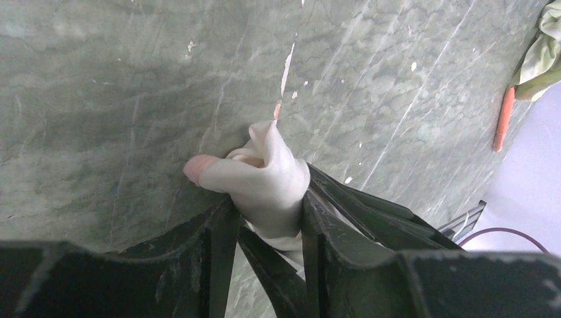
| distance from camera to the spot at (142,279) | 5 cm. |
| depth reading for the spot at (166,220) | 13 cm. |
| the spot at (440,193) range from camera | 38 cm. |
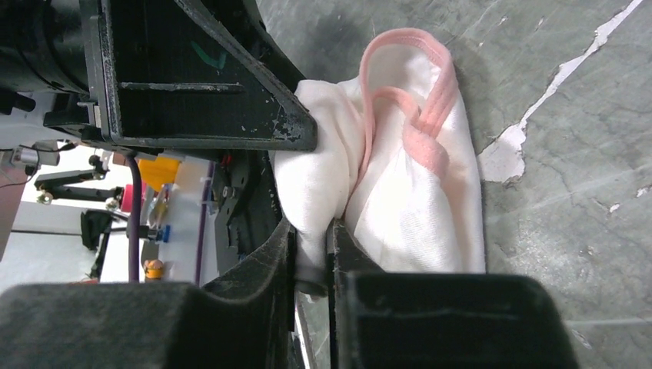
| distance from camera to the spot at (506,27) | 11 cm. |
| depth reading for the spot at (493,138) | 10 cm. |
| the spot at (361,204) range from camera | 14 cm. |
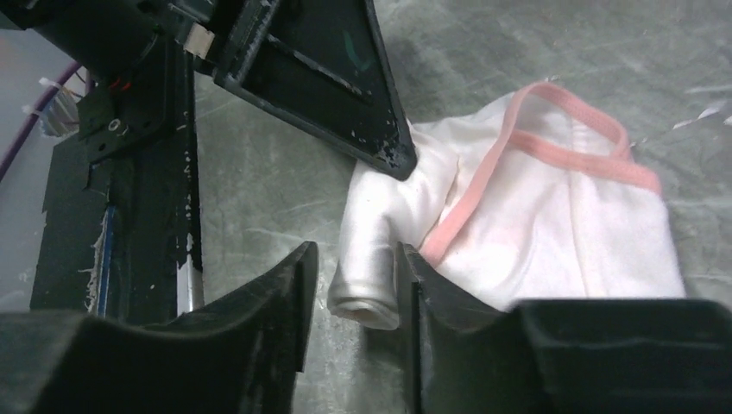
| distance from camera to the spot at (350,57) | 15 cm. |
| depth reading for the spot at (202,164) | 24 cm. |
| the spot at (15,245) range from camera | 26 cm. |
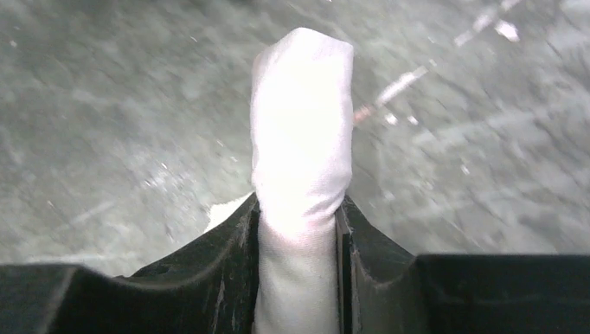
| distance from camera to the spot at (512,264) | 3 cm. |
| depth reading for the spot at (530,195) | 14 cm. |
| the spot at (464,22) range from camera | 15 cm. |
